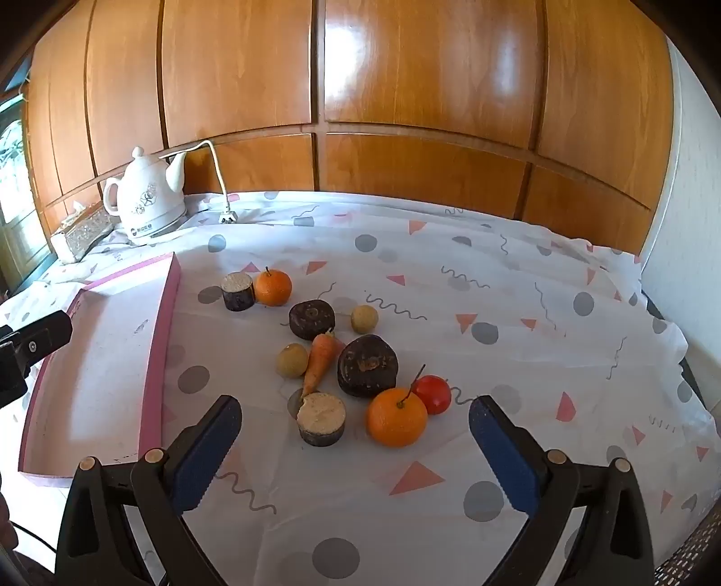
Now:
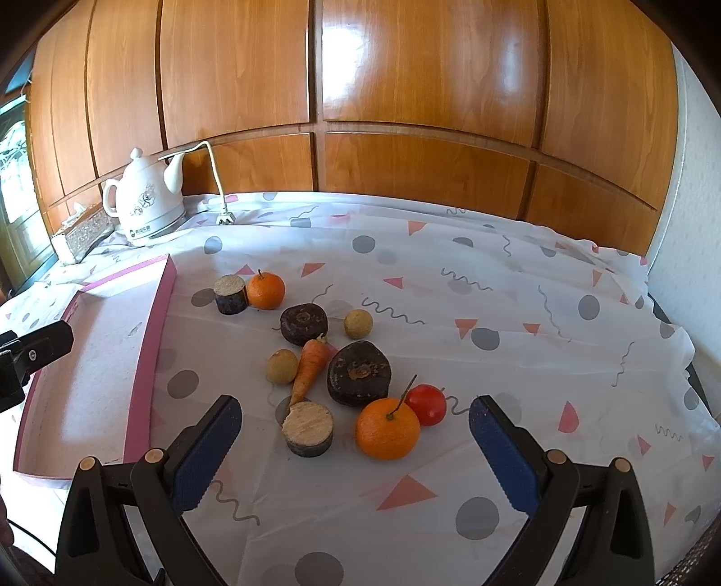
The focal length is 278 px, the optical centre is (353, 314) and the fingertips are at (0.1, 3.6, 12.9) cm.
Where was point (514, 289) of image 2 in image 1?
[511, 286]
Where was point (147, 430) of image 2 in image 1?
[159, 426]
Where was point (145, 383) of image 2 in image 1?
[156, 379]
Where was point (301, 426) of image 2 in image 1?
[315, 416]
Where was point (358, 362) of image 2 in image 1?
[366, 355]
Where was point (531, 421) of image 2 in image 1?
[530, 411]
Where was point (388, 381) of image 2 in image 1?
[396, 372]
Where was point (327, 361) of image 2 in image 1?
[336, 354]
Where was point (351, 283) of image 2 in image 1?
[354, 281]
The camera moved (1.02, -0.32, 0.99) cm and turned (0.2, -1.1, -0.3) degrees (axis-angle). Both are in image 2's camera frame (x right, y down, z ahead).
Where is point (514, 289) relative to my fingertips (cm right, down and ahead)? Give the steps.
Match in image 1: (511, 286)
Lens distortion: too large to triangulate
Estimated depth: about 30.1 cm
Right of the camera: about 19.8 cm
Down from the camera: about -3.1 cm
Offset = (right, down, depth) - fingertips = (19.8, -3.1, 30.1) - (0.1, 3.6, 12.9) = (19.7, -6.7, 17.2) cm
Between the fingers? no
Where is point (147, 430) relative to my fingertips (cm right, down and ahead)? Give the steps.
Match in image 1: (159, 426)
Lens distortion: too large to triangulate
Estimated depth: about 15.3 cm
Right of the camera: about -15.6 cm
Down from the camera: about 8.8 cm
Offset = (right, down, depth) - fingertips = (-15.6, 8.8, 15.3) - (0.1, 3.6, 12.9) = (-15.7, 5.2, 2.4) cm
Between the fingers? no
